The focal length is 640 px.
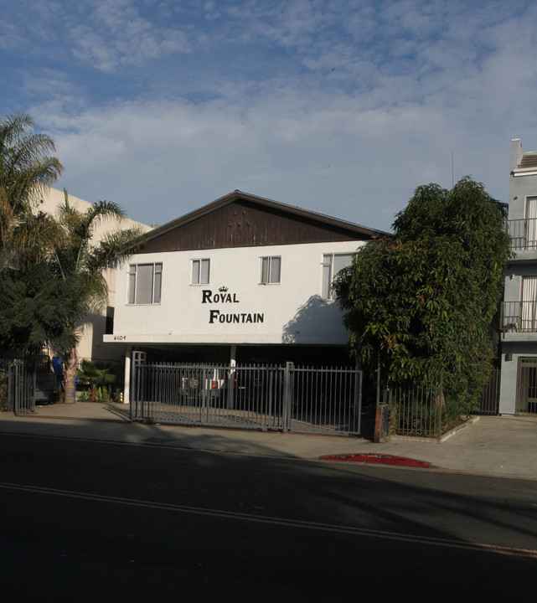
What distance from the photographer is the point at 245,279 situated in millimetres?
23422

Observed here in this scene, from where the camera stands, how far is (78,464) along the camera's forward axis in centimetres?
1141

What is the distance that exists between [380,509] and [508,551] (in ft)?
6.77

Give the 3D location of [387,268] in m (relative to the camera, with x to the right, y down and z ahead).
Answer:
(3.01, -0.84, 16.12)

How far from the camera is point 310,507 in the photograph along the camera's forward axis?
8227 mm

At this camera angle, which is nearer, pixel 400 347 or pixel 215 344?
pixel 400 347

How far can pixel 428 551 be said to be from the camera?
20.7ft

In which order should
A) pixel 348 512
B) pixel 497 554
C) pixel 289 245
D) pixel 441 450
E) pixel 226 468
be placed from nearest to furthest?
1. pixel 497 554
2. pixel 348 512
3. pixel 226 468
4. pixel 441 450
5. pixel 289 245

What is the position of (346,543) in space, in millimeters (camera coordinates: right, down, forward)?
(796, 2470, 6512)

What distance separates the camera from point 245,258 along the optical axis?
77.2 feet

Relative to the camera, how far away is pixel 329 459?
1379cm

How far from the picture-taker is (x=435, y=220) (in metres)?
17.3

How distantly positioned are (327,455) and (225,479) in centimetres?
429

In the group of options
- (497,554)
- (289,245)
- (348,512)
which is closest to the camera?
(497,554)

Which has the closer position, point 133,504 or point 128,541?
point 128,541

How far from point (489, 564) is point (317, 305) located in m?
16.3

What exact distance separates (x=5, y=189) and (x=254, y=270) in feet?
29.7

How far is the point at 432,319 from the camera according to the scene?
15.3 m

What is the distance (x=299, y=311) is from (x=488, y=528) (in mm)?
15225

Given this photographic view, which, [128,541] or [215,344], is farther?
[215,344]

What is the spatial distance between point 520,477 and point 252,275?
13271mm

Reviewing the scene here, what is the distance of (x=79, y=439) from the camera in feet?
53.0

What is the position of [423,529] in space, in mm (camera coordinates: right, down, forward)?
(1751, 2579, 7199)
